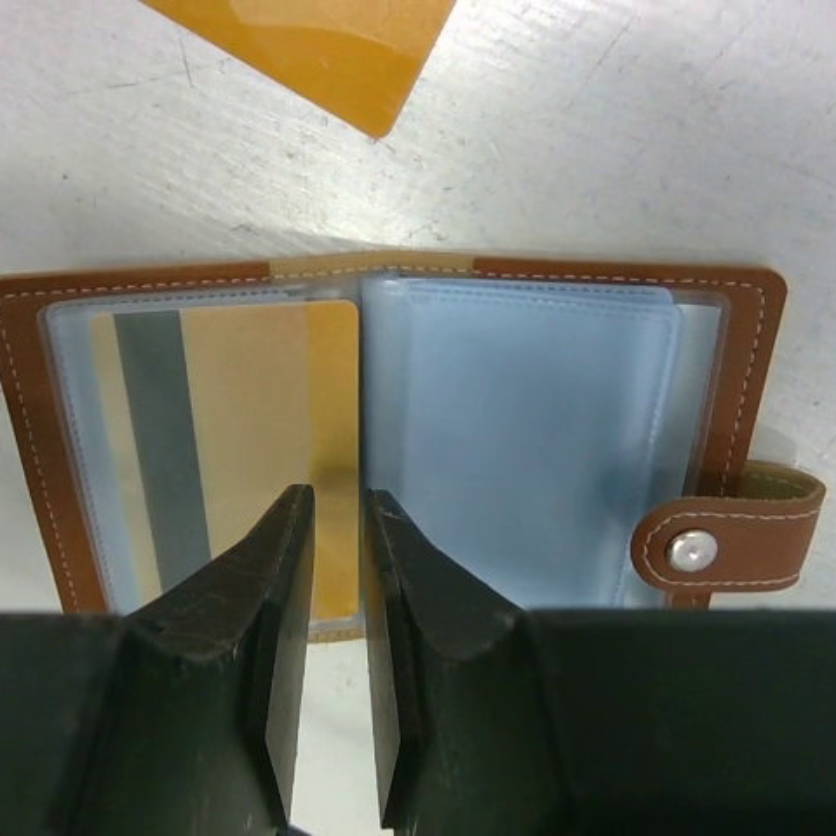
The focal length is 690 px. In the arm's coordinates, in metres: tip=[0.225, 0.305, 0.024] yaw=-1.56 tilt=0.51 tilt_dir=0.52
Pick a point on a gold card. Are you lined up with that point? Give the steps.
Gold card: pixel (350, 56)
Where the gripper would land: (346, 482)
Gap right in the image ≈ -0.003 m
Gap up in the image ≈ 0.088 m
Image right, in the arm's axes = (cos(yaw), sin(yaw)) = (cos(-1.56), sin(-1.56)) = (0.011, -1.000)
Image up, in the arm's axes = (-sin(yaw), cos(yaw)) = (1.000, 0.011)
Move = gap right * image right + gap up * image up = -0.003 * (0.011, -1.000) + 0.088 * (1.000, 0.011) = (0.088, 0.004) m
Target = tip + move = (0.225, 0.305) + (0.088, 0.004) = (0.313, 0.309) m
Length of the move = sqrt(0.088^2 + 0.004^2) = 0.088 m
Lined up (within 0.02 m)? 0.088 >= 0.02, so no
